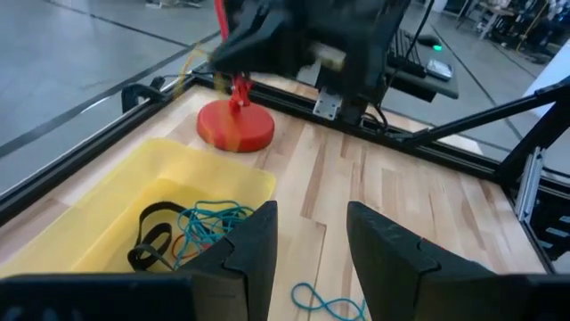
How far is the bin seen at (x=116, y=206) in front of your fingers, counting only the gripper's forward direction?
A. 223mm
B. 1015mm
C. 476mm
A. 223mm
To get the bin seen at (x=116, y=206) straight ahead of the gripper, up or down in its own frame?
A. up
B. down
B. down
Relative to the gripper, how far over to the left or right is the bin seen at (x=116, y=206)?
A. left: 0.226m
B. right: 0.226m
A. left: 0.226m
